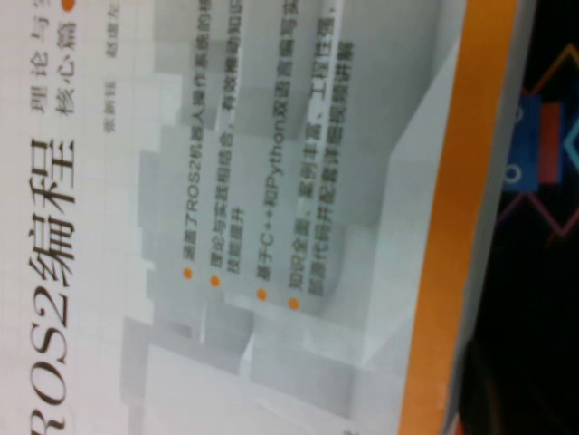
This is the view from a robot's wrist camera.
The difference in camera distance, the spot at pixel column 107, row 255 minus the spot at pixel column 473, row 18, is 0.05 meters.
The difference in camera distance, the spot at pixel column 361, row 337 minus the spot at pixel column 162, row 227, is -0.02 meters.
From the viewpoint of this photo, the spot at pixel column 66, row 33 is 0.15 meters away.
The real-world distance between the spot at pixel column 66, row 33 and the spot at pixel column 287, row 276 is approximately 0.09 meters.
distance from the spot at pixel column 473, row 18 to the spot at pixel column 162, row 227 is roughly 0.09 meters
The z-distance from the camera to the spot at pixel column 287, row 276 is 0.13 meters.
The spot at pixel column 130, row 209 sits 0.15 meters from the camera.
